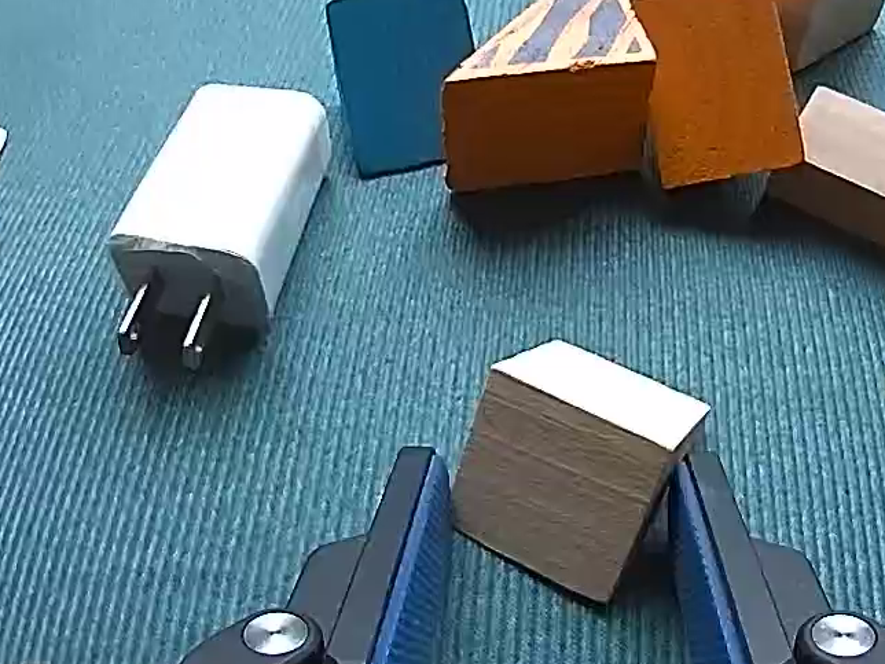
### First claim: the plain wooden block seen at [576, 484] is not nearer the camera than the blue card seen at [401, 76]. Second claim: the blue card seen at [401, 76] is not nearer the camera than the plain wooden block seen at [576, 484]. Which is accurate, the second claim or the first claim?
The second claim.

### Pulled directly away from the camera, would the blue card seen at [401, 76] lead the way ahead of the plain wooden block seen at [576, 484]?
Yes.

### If the image were wrongly displayed as its mirror image, which way would one look from the blue card seen at [401, 76] to find the plain wooden block seen at [576, 484], left or right?
Left.

### Sweeping your eyes across this photo in one direction, from which side, right or left, should you start so that the blue card seen at [401, 76] is seen before the plain wooden block seen at [576, 484]?
Left.

